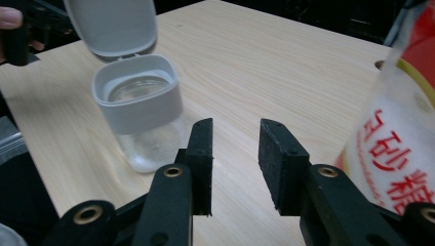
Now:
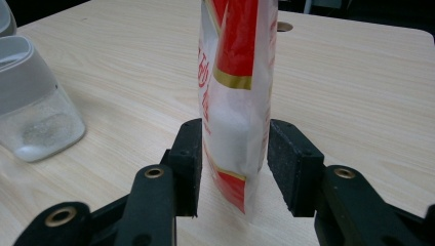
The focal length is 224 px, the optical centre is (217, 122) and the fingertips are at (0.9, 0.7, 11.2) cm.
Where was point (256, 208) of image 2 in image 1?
out of view
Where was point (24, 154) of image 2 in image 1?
[136, 164]
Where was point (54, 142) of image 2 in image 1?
[162, 159]
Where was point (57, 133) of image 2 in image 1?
[168, 151]
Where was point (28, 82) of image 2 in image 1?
[166, 107]
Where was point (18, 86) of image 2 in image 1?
[159, 111]
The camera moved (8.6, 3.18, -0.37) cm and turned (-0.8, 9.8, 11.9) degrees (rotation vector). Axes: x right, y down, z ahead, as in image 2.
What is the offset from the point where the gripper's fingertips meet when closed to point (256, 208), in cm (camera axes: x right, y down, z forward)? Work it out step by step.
Same point in image 1: out of view, so can't triangulate
Depth by eye ≈ 19.2 cm
Right of the camera = (x - centre x) · depth / focal length = (256 - 217) · 19.2 / 224 = 3.3 cm
Down from the camera = (y - centre y) · depth / focal length = (208 - 122) · 19.2 / 224 = 7.4 cm
Offset = (right, down, depth) - fingertips = (3.3, 7.4, 19.2) - (0.9, 0.7, 11.2) = (2.4, 6.7, 8.0) cm
Between the fingers? no
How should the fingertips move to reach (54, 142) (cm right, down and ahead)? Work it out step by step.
Same point in image 1: (162, 159)
Lens distortion: small
With the camera's turn undone = (162, 159) rotated by (0.8, -9.8, -11.9) degrees = (129, 173)
Parallax in x = 129 - 54 = 75 px
Pixels from centre = 129 - 217 = -88 px
Depth = (focal length · move right - pixels from centre · move ahead) / parallax = (224 · 8.6 - (-88) · (-0.37)) / 75 = (1926.4 - 32.56) / 75 = 1893.84 / 75 = 25.3 cm
Right of the camera = (x - centre x) · depth / focal length = (54 - 217) · 25.3 / 224 = -18.4 cm
Down from the camera = (y - centre y) · depth / focal length = (142 - 122) · 25.3 / 224 = 2.3 cm
Offset = (right, down, depth) - fingertips = (-18.4, 2.3, 25.3) - (0.9, 0.7, 11.2) = (-19.3, 1.6, 14.1) cm
Between the fingers? no
